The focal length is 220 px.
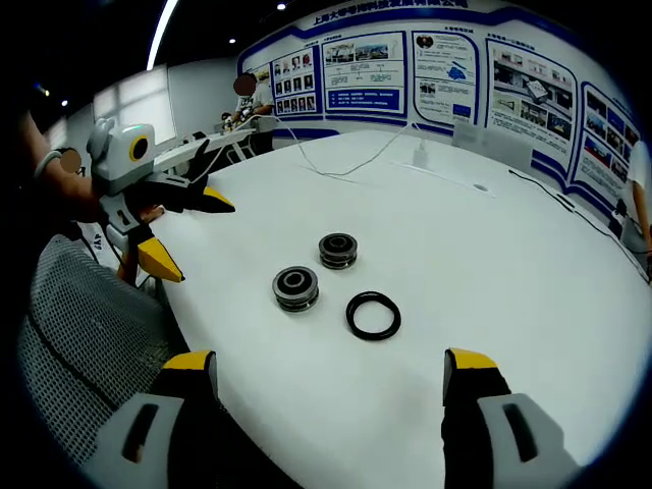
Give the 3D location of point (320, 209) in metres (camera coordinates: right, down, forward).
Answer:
(-0.015, -0.069, 0.340)

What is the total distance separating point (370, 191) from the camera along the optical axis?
1.289 feet

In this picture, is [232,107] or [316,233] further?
[232,107]

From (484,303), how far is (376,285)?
0.392 ft

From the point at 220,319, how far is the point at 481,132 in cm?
119.2

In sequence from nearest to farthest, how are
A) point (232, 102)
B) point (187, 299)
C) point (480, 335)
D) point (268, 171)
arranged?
point (480, 335), point (187, 299), point (268, 171), point (232, 102)

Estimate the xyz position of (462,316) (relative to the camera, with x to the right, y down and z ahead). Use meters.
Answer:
(0.124, 0.060, 0.170)

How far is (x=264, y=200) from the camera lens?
1.252 ft

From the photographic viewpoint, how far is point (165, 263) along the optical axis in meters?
0.138

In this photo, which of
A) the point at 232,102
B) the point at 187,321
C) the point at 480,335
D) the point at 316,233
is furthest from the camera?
the point at 232,102

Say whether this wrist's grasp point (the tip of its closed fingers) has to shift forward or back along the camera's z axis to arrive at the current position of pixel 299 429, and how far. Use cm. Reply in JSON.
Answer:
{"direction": "back", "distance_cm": 1.8}

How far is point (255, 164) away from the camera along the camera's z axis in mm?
611

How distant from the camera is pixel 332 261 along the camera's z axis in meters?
0.225

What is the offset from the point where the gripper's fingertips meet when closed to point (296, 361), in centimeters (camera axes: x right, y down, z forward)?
(-3.0, 2.2, 2.5)

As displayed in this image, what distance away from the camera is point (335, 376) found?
14.0 centimetres

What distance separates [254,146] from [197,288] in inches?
88.80

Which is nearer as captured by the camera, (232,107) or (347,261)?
(347,261)

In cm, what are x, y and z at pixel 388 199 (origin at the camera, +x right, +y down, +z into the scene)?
(10.3, -9.4, 36.3)

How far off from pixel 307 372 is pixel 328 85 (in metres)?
3.015

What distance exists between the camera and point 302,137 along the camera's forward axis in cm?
298.5

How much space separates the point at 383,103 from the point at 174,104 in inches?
146.89

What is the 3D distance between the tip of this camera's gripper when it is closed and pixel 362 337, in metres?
0.044

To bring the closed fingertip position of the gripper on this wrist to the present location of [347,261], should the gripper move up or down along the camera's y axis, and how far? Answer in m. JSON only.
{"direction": "up", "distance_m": 0.052}

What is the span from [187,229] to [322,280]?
27.2 centimetres

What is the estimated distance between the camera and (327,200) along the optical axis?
365 millimetres

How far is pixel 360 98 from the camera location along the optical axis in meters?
2.039
